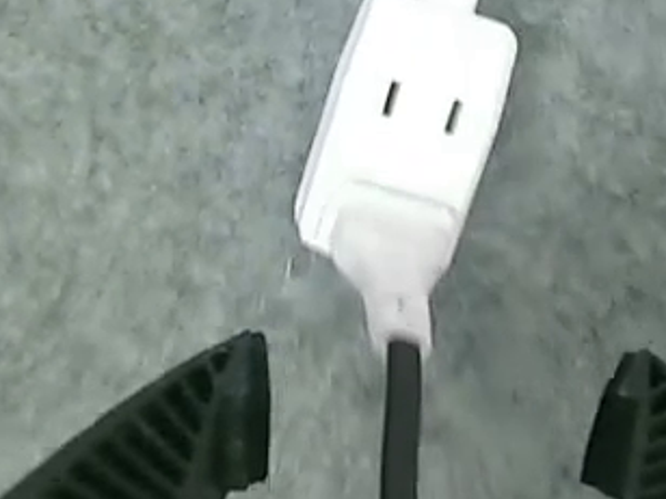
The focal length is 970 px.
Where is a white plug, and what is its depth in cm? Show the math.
Location: (420, 81)
Edges: (321, 127), (478, 177)
Apparent size = sqrt((478 - 321)**2 + (177 - 127)**2) = 165 px
Real size ~ 3.0 cm
Depth = focal length * real size / apparent size = 970 * 3.0 / 165 = 17.6 cm
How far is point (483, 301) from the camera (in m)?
0.208
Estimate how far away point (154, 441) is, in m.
0.105
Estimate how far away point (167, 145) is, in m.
0.195
